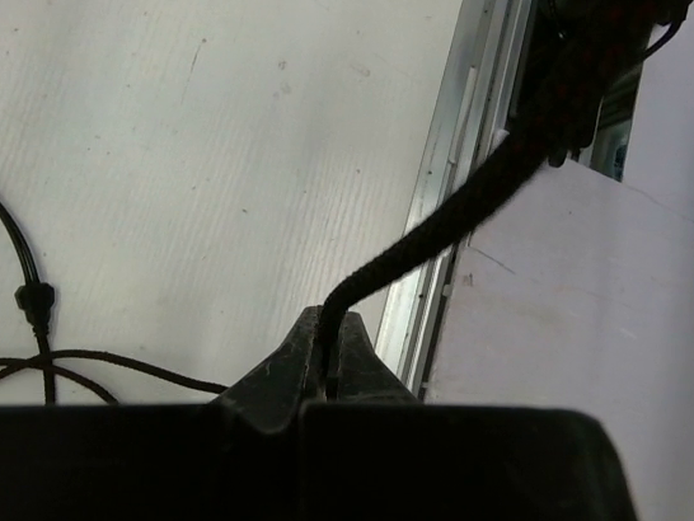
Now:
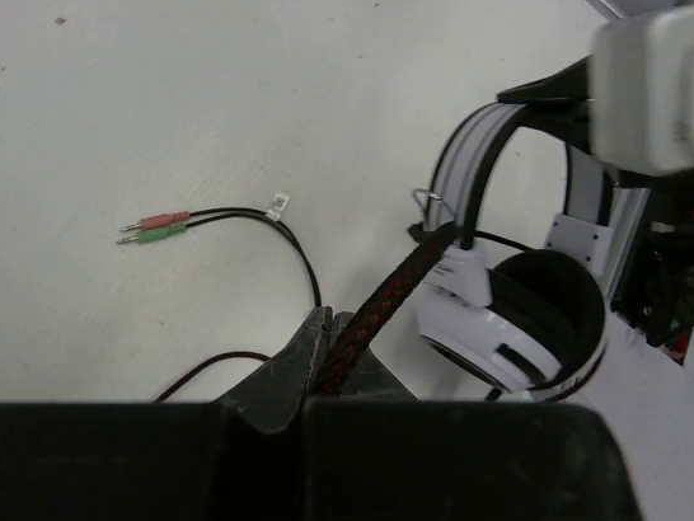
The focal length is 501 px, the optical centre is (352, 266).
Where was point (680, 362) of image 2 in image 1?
[617, 176]
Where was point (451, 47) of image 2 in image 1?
out of view
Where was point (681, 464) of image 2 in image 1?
[632, 304]
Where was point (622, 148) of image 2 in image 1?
moved
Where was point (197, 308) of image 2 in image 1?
out of view
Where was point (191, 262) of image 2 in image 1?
out of view
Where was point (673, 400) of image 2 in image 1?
[612, 228]
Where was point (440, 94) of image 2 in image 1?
out of view
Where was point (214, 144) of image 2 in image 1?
out of view
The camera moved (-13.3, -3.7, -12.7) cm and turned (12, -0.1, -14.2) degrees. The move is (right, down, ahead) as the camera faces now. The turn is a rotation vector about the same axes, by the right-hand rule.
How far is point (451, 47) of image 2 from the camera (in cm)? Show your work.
In image 1: out of view, so can't triangulate
Depth: about 48.9 cm
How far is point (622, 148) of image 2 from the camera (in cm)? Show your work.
In image 1: it moved, so can't triangulate
Depth: about 14.0 cm
